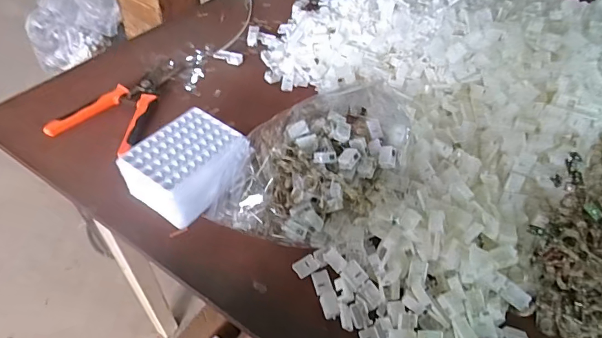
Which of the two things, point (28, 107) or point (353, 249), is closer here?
point (353, 249)

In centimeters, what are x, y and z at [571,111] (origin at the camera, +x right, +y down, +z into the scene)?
(33.6, -7.1, 48.3)

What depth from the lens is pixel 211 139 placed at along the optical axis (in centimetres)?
51.6

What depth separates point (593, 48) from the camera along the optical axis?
47.6 centimetres

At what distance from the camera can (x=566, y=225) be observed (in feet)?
1.406

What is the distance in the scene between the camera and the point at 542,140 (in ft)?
1.547

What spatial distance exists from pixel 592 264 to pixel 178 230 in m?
0.457

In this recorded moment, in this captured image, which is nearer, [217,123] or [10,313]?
[217,123]

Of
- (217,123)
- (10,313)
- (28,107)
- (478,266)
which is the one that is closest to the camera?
(478,266)

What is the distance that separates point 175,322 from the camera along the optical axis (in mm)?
1083

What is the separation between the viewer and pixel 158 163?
485mm

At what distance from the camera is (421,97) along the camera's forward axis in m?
0.574

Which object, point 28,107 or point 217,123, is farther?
point 28,107

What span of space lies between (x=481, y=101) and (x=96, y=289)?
1.104m

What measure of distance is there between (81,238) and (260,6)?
900mm

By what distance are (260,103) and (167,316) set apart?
0.674 meters

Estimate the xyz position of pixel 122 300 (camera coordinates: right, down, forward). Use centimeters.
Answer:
(-47.9, 35.6, 111.3)

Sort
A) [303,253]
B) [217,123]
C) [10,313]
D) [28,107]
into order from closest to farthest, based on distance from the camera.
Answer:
1. [303,253]
2. [217,123]
3. [28,107]
4. [10,313]

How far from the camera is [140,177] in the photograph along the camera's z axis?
0.477 m

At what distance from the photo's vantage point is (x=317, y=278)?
468mm

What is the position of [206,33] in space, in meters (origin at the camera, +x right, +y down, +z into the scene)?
(-0.180, -0.260, 0.789)

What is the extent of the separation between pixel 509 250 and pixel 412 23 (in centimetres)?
35.9

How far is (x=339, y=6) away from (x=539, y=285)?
1.772 feet
